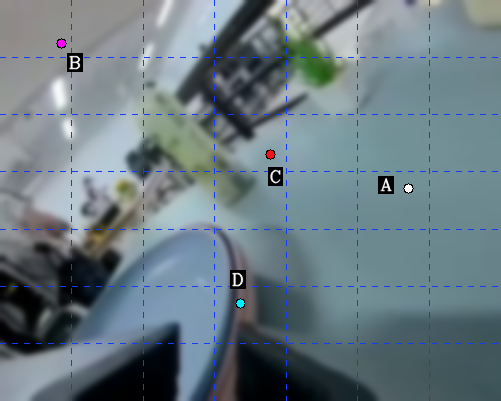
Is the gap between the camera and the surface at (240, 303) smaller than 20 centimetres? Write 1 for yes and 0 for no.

1

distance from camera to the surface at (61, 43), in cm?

189.1 centimetres

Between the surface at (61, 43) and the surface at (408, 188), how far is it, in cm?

303.6 centimetres

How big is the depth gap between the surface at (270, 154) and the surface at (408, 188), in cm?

21.5 centimetres

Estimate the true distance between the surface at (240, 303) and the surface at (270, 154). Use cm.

27.8 centimetres

